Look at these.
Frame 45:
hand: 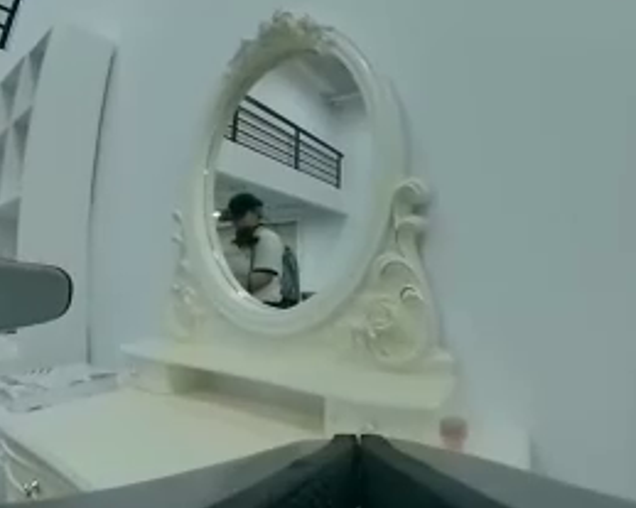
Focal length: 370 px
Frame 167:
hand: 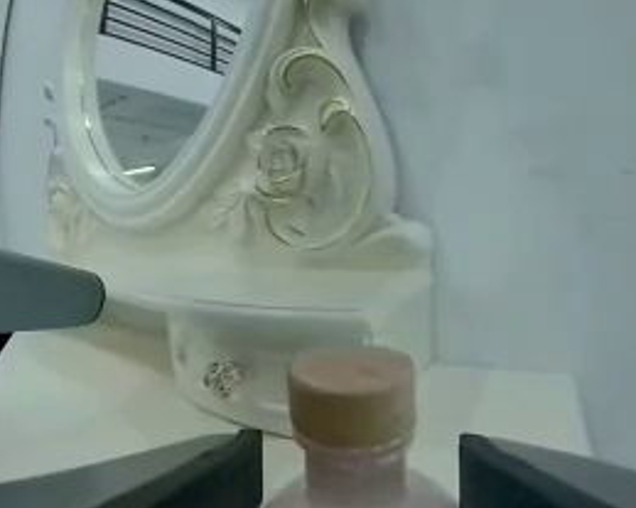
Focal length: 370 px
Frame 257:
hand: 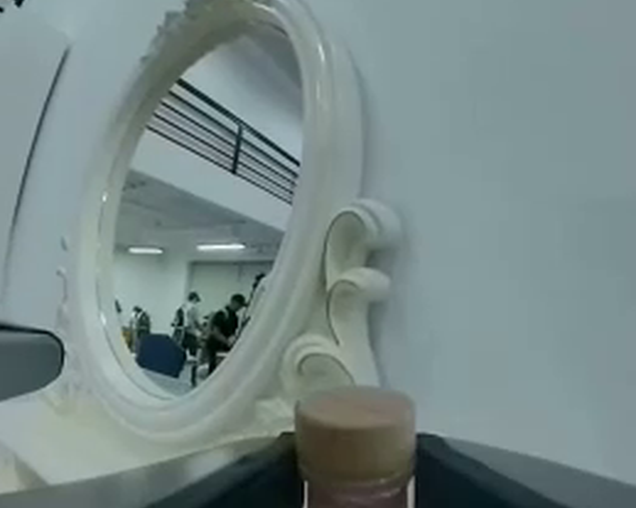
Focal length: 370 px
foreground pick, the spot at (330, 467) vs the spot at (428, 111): spot at (330, 467)
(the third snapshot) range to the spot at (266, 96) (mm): 507
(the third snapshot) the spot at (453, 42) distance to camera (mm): 358
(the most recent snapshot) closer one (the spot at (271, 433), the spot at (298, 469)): spot at (298, 469)
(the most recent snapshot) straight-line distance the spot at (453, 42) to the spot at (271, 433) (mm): 444
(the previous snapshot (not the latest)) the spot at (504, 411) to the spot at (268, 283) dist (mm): 204
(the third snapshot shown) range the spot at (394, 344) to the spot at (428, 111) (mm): 239
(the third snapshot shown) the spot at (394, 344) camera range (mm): 334
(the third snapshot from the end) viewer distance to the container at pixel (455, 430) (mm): 349
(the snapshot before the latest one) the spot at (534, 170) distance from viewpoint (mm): 260
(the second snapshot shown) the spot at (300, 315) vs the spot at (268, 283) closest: spot at (300, 315)
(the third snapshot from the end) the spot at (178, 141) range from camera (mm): 994
